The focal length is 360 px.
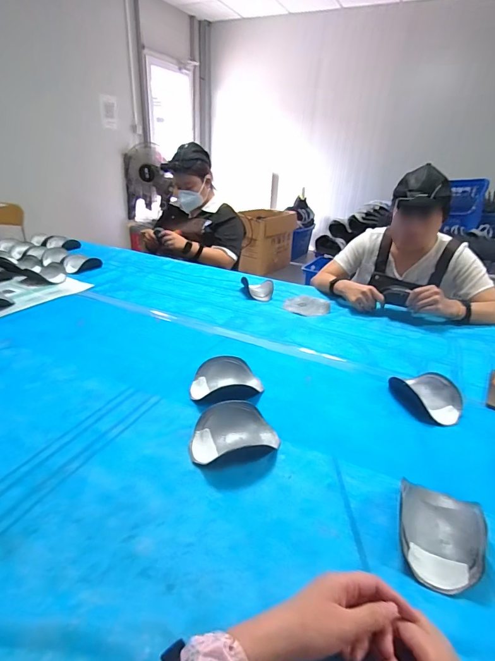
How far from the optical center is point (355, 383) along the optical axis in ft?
2.547

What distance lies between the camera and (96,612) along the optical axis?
0.375m

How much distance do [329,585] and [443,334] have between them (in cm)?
86.4

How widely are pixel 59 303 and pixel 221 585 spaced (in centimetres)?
95.0

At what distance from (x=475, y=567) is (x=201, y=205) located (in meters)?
1.752

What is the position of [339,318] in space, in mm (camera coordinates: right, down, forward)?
(277, -37, 1091)

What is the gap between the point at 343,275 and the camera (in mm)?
1381

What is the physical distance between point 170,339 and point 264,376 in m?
0.285

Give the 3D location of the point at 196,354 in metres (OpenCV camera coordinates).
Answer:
(-0.119, 0.056, 0.842)

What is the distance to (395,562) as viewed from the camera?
1.428 feet

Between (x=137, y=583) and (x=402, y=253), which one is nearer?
(x=137, y=583)

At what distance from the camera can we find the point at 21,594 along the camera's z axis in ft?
1.282

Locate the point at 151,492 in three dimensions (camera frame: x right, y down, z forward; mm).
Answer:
(-134, 226, 508)

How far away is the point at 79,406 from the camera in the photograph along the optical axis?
67.4 centimetres

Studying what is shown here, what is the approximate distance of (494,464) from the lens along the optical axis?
59.2 centimetres

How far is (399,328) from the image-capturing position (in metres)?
1.052

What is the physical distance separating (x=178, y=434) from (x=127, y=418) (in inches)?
4.13

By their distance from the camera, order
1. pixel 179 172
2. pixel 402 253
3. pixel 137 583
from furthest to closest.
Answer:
1. pixel 179 172
2. pixel 402 253
3. pixel 137 583

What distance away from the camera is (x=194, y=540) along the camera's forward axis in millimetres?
447

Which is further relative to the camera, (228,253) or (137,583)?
(228,253)

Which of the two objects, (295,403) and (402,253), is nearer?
(295,403)

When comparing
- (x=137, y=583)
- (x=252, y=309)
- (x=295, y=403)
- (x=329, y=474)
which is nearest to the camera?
(x=137, y=583)

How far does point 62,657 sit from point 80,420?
0.354 m
